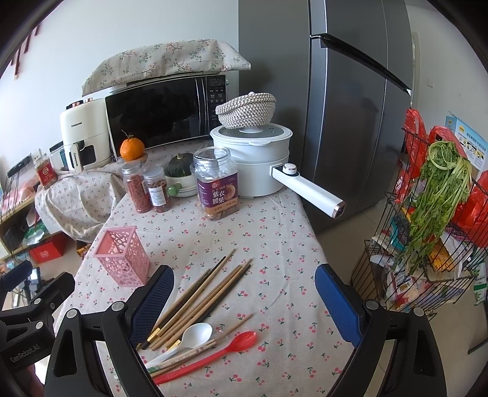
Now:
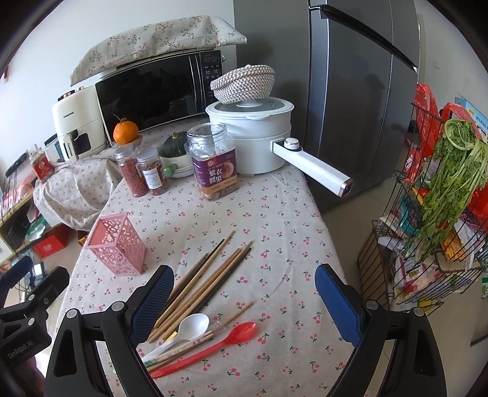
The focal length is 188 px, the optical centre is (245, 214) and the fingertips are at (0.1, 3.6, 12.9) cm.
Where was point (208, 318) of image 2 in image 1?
[211, 327]
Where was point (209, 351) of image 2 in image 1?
[212, 358]
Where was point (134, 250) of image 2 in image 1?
[140, 263]
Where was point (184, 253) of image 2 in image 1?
[187, 268]
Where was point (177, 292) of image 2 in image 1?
[181, 303]
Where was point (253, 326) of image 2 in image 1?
[254, 335]
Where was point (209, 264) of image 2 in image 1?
[212, 278]
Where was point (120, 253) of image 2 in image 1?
[127, 264]
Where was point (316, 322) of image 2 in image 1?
[312, 331]
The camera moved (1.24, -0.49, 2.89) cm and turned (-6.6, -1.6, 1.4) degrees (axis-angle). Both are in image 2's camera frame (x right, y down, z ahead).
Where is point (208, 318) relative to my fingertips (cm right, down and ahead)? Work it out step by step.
Same point in image 1: (211, 327)
Lens distortion: too large to triangulate
Depth by eye ≈ 23.8 cm
Right of the camera ≈ -5.3 cm
Down from the camera ≈ 14.8 cm
Offset = (right, down, depth) − fingertips = (-5.3, 14.8, 23.8) − (0.1, 3.6, 12.9) = (-5.4, 11.2, 10.9) cm
Would the fingertips close on that exact spot? no
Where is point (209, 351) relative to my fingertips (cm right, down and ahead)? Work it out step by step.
Same point in image 1: (212, 358)
Lens distortion: too large to triangulate
Depth by eye ≈ 20.8 cm
Right of the camera ≈ -4.9 cm
Down from the camera ≈ 19.0 cm
Offset = (right, down, depth) − fingertips = (-4.9, 19.0, 20.8) − (0.1, 3.6, 12.9) = (-5.0, 15.4, 7.9) cm
Would the fingertips close on that exact spot? no
